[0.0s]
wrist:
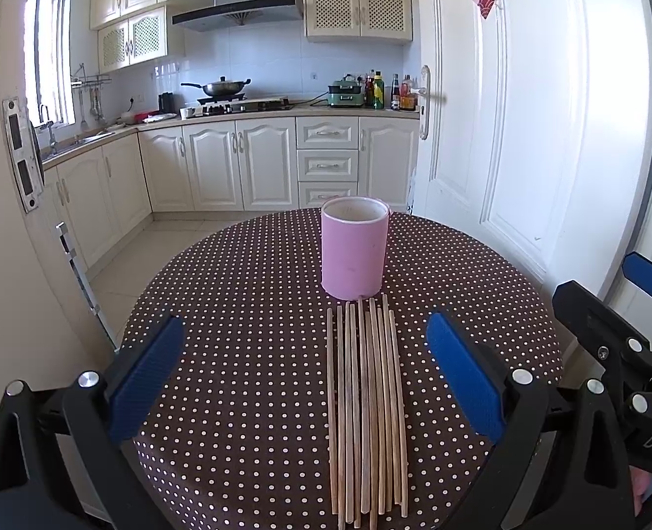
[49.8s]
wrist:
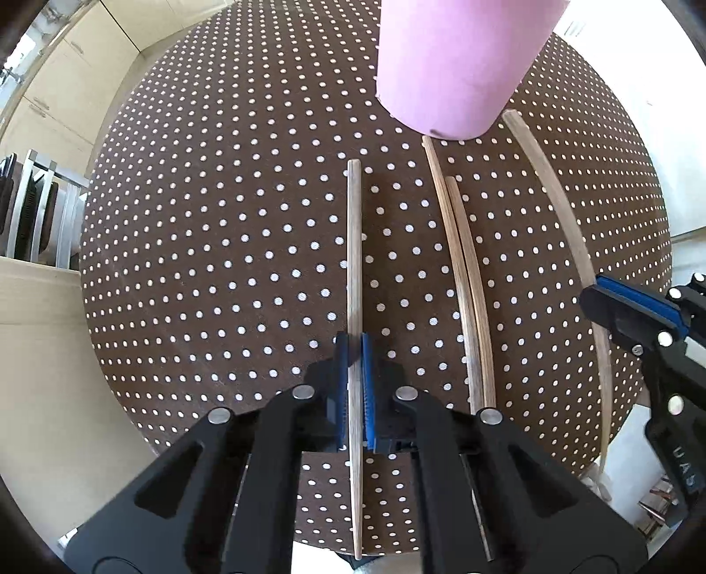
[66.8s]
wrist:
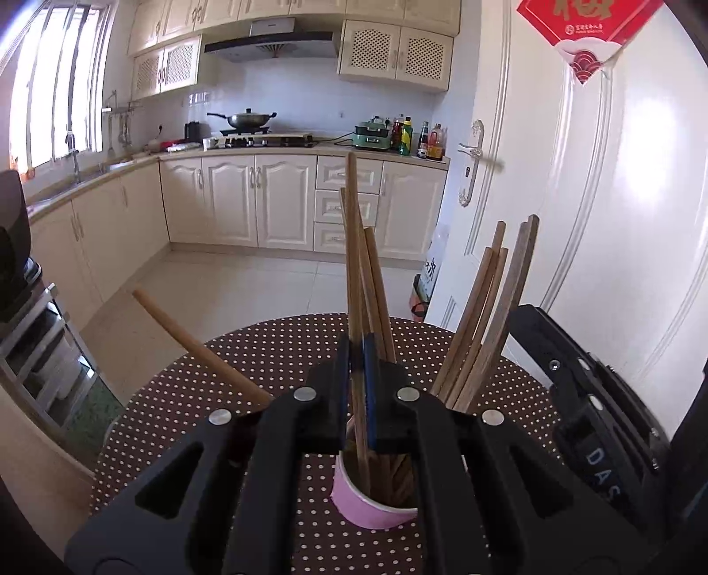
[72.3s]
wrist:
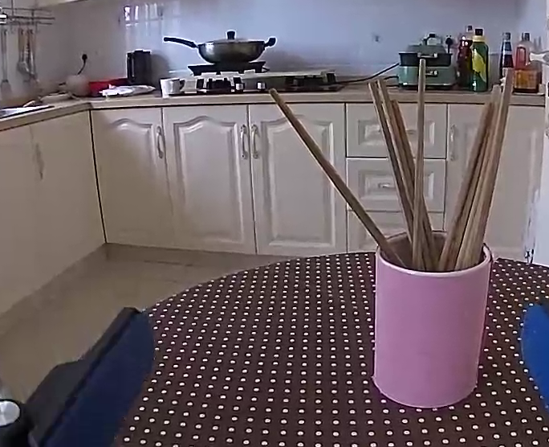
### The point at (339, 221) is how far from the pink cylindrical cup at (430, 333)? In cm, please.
I get 171.9 cm.

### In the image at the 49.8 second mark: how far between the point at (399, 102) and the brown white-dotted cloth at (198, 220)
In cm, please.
roughly 11.9 cm

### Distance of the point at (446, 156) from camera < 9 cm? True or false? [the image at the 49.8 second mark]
false

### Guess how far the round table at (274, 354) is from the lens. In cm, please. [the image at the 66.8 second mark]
Maybe 31.3 cm.

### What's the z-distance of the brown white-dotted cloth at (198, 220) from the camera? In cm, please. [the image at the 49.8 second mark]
12.4 cm or so.

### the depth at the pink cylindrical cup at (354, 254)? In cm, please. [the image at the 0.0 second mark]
I'd estimate 35.0 cm.

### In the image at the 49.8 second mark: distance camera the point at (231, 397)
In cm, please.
The point at (231, 397) sits about 11.4 cm away.

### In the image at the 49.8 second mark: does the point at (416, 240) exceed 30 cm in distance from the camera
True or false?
false

